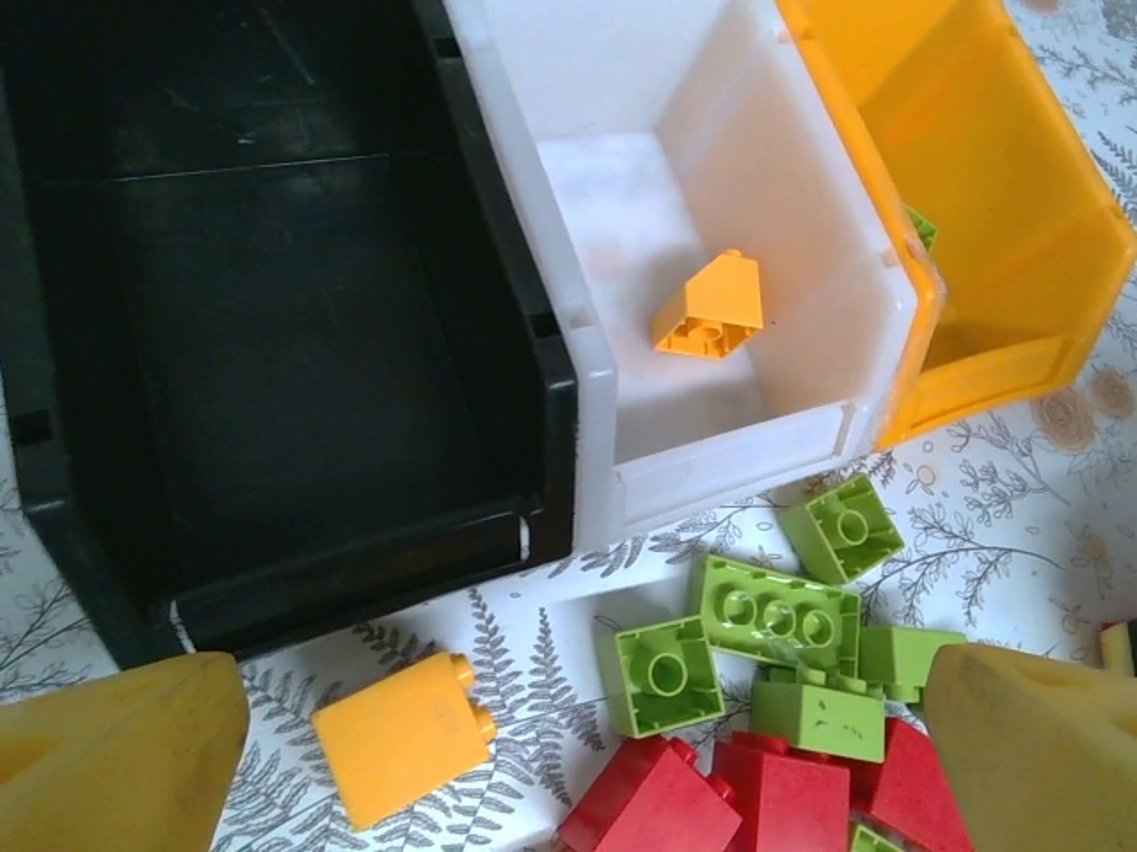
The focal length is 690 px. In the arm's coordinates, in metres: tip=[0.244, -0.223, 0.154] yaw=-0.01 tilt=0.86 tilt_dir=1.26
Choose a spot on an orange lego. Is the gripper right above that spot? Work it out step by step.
Orange lego: pixel (404, 735)
Going straight down, the gripper lands at: (462, 682)
Gap right in the image: about -0.015 m
Gap up in the image: about -0.013 m
Image right, in the arm's axes = (cos(yaw), sin(yaw)) = (cos(-0.01), sin(-0.01)) = (1.000, -0.010)
Image up, in the arm's axes = (-sin(yaw), cos(yaw)) = (0.010, 1.000)
Move = gap right * image right + gap up * image up = -0.015 * (1.000, -0.010) + (-0.013) * (0.010, 1.000) = (-0.015, -0.013) m
Target = tip + move = (0.244, -0.223) + (-0.015, -0.013) = (0.229, -0.236) m
Length of the move = sqrt((-0.015)^2 + (-0.013)^2) = 0.01985 m
Lined up (within 0.02 m)? 0.01985 < 0.02, so yes
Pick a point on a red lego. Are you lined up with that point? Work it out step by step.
Red lego: pixel (649, 799)
Going straight down, the gripper lands at: (462, 682)
Gap right in the image: about 0.055 m
Gap up in the image: about -0.032 m
Image right, in the arm's axes = (cos(yaw), sin(yaw)) = (cos(-0.01), sin(-0.01)) = (1.000, -0.010)
Image up, in the arm's axes = (-sin(yaw), cos(yaw)) = (0.010, 1.000)
Move = gap right * image right + gap up * image up = 0.055 * (1.000, -0.010) + (-0.032) * (0.010, 1.000) = (0.055, -0.033) m
Target = tip + move = (0.244, -0.223) + (0.055, -0.033) = (0.299, -0.256) m
Length of the move = sqrt(0.055^2 + (-0.033)^2) = 0.064 m
Lined up (within 0.02 m)? 0.064 >= 0.02, so no
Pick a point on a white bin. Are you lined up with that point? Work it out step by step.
White bin: pixel (665, 137)
Going straight down, the gripper lands at: (462, 682)
Gap right in the image: about 0.083 m
Gap up in the image: about 0.224 m
Image right, in the arm's axes = (cos(yaw), sin(yaw)) = (cos(-0.01), sin(-0.01)) = (1.000, -0.010)
Image up, in the arm's axes = (-sin(yaw), cos(yaw)) = (0.010, 1.000)
Move = gap right * image right + gap up * image up = 0.083 * (1.000, -0.010) + 0.224 * (0.010, 1.000) = (0.085, 0.223) m
Target = tip + move = (0.244, -0.223) + (0.085, 0.223) = (0.329, 0.000) m
Length of the move = sqrt(0.085^2 + 0.223^2) = 0.239 m
Lined up (within 0.02 m)? 0.239 >= 0.02, so no
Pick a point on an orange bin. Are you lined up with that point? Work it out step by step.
Orange bin: pixel (953, 125)
Going straight down, the gripper lands at: (462, 682)
Gap right in the image: about 0.216 m
Gap up in the image: about 0.240 m
Image right, in the arm's axes = (cos(yaw), sin(yaw)) = (cos(-0.01), sin(-0.01)) = (1.000, -0.010)
Image up, in the arm's axes = (-sin(yaw), cos(yaw)) = (0.010, 1.000)
Move = gap right * image right + gap up * image up = 0.216 * (1.000, -0.010) + 0.240 * (0.010, 1.000) = (0.218, 0.238) m
Target = tip + move = (0.244, -0.223) + (0.218, 0.238) = (0.462, 0.015) m
Length of the move = sqrt(0.218^2 + 0.238^2) = 0.323 m
Lined up (within 0.02 m)? 0.323 >= 0.02, so no
